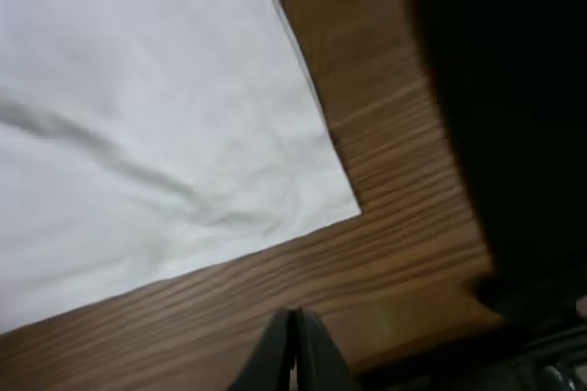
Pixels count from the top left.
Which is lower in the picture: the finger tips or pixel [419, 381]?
pixel [419, 381]
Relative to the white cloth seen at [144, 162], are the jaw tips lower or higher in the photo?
lower
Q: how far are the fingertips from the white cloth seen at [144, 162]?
roughly 5.9 in
